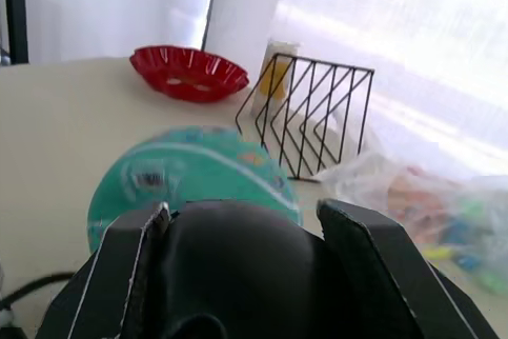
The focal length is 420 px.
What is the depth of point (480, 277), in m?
0.481
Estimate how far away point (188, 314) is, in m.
0.066
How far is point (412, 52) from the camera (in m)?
0.755
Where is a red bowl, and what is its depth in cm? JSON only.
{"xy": [185, 74], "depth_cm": 91.7}
